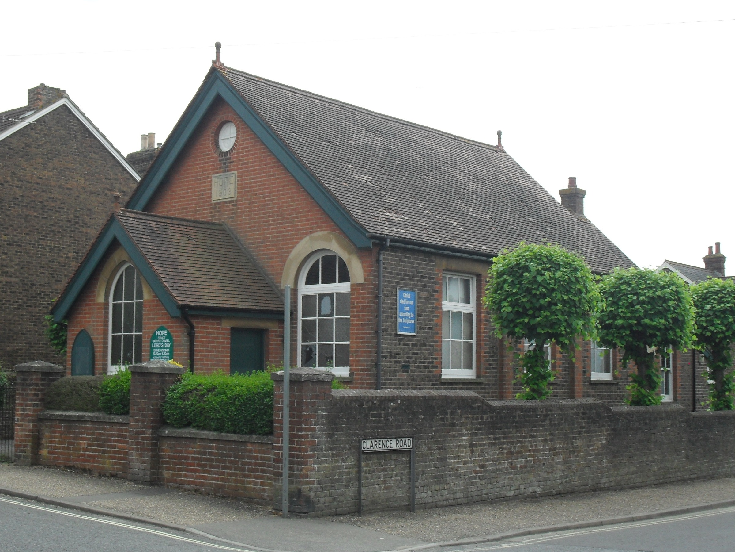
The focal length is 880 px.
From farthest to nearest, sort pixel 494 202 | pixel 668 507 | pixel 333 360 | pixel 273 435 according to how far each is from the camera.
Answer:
pixel 494 202 → pixel 333 360 → pixel 668 507 → pixel 273 435

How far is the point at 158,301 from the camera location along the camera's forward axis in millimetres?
16453

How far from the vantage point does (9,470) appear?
47.9 feet

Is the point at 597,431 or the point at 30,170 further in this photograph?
the point at 30,170

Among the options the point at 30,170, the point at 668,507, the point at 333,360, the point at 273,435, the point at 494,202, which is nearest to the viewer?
the point at 273,435

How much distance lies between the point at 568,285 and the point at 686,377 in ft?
40.1

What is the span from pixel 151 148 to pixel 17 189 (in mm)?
8685

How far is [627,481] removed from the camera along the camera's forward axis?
16.2m

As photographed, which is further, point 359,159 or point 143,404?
point 359,159

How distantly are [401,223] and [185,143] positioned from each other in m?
5.67

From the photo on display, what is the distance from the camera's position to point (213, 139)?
63.7 ft

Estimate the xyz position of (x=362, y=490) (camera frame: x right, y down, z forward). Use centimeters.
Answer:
(-6, 287, 1178)

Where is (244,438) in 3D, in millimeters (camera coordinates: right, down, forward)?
(-1680, 2210, 12008)

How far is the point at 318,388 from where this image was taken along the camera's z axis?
11.4m

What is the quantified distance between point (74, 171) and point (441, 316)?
1445 cm

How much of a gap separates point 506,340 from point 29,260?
46.7 feet

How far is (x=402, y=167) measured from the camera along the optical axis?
2036 centimetres

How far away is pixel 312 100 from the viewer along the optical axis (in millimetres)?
21453

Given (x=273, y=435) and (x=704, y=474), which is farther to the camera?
(x=704, y=474)

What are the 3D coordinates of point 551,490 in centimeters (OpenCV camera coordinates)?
(305, 356, 1465)

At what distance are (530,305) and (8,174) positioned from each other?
1649 centimetres

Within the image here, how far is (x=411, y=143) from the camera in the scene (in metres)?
22.5

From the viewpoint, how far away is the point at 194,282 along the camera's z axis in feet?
54.2
